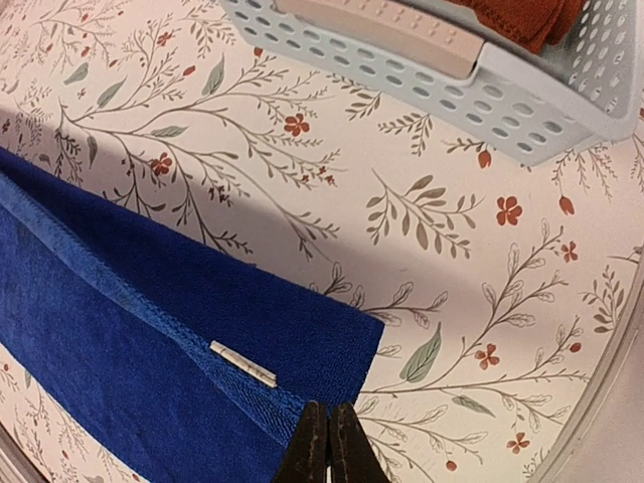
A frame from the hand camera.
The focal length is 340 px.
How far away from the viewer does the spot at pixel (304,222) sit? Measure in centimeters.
roughly 18 centimeters
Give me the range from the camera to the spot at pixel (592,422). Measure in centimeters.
roughly 15 centimeters
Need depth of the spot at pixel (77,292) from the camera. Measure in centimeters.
roughly 20 centimeters
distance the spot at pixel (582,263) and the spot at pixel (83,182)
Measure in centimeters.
roughly 33 centimeters
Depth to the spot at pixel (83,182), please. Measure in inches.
roughly 8 inches
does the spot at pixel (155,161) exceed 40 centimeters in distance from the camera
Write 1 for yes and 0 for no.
0
